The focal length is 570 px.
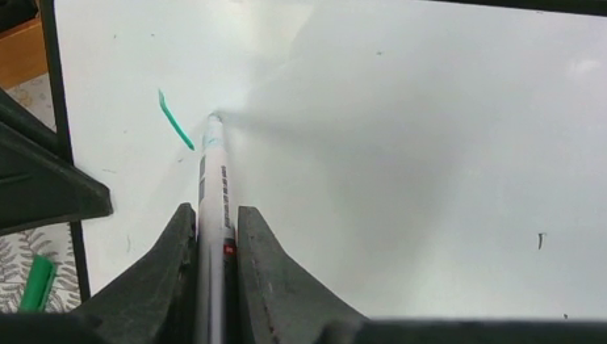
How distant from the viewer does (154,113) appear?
214mm

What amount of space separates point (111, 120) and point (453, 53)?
13.0cm

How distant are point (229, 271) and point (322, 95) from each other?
0.097m

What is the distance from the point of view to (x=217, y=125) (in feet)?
0.671

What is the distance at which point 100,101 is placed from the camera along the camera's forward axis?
0.708 ft

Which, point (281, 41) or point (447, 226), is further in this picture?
point (447, 226)

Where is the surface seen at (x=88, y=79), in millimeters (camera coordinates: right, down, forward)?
(-84, -36, 212)

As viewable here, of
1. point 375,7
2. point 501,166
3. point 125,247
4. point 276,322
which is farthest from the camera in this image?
point 125,247

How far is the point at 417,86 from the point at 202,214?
0.283ft

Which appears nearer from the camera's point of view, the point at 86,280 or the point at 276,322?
the point at 276,322

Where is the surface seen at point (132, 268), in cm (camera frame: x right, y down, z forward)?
(-3.0, 1.7, 9.7)

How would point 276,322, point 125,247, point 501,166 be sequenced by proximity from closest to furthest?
point 276,322 → point 501,166 → point 125,247

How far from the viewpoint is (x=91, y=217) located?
240mm

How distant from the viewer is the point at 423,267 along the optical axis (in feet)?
0.750

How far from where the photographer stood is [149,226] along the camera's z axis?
24.6cm

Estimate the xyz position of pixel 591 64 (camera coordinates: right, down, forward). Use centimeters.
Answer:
(8.3, -3.1, 17.6)

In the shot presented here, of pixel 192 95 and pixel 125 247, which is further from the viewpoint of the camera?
pixel 125 247

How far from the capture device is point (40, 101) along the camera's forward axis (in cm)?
39.1

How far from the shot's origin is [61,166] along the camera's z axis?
0.742ft

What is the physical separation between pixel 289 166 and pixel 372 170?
3.0 centimetres

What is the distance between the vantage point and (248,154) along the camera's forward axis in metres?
0.216

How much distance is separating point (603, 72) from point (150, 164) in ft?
0.524

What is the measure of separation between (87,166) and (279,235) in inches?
3.43
